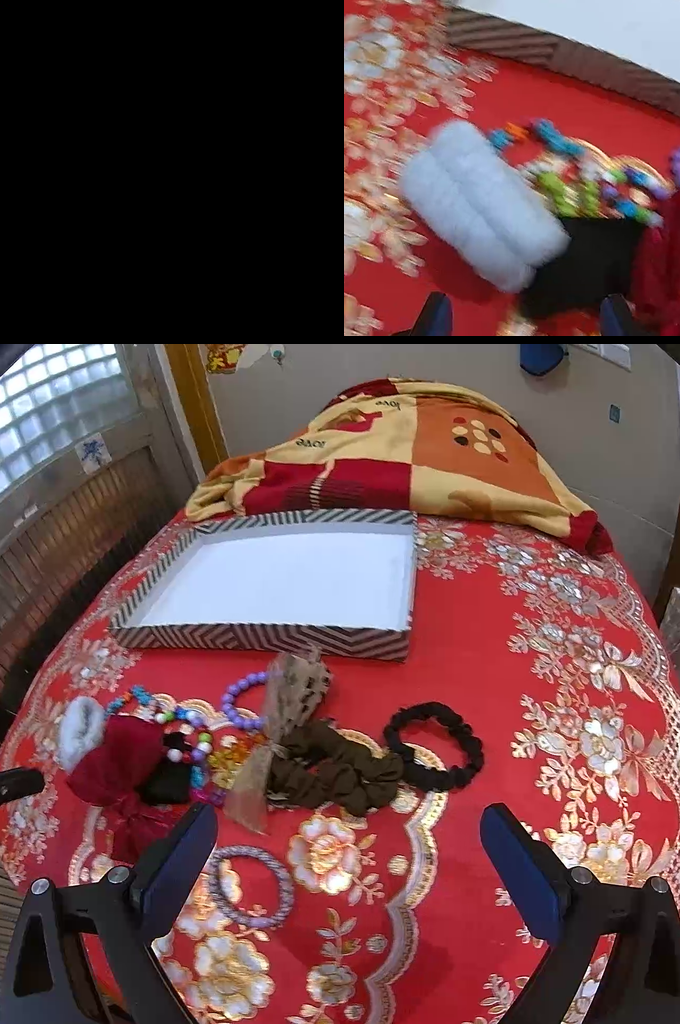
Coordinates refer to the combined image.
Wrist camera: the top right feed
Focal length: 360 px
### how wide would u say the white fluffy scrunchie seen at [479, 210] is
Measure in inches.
1.8

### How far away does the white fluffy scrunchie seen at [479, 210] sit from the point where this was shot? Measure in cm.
15.9

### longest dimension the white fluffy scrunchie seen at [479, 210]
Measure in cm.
8.0

